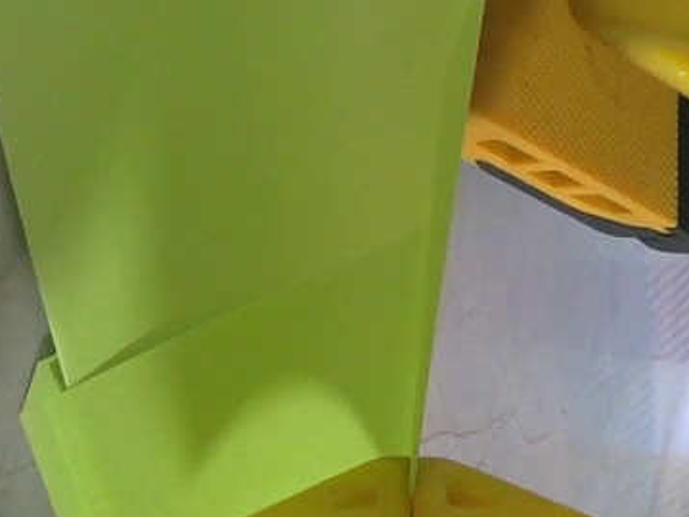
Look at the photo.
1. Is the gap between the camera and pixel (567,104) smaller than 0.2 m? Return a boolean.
true
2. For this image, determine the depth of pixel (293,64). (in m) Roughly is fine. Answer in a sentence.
The z-distance from the camera to pixel (293,64) is 0.11 m.
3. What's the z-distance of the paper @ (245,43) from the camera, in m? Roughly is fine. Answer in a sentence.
Relative to the camera, the paper @ (245,43) sits at a depth of 0.10 m.
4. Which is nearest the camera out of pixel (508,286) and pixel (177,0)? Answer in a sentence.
For pixel (508,286) versus pixel (177,0), closer to the camera is pixel (177,0).
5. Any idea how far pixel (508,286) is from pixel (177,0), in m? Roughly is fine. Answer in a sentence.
The 3D distance between pixel (508,286) and pixel (177,0) comes to 0.12 m.
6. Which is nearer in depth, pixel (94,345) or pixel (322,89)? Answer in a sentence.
Between pixel (94,345) and pixel (322,89), the one more in the foreground is pixel (94,345).
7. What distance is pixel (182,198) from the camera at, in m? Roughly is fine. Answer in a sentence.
Pixel (182,198) sits 0.10 m from the camera.
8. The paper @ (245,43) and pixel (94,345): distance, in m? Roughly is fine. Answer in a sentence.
Pixel (94,345) lies at a distance from the paper @ (245,43) of about 0.04 m.
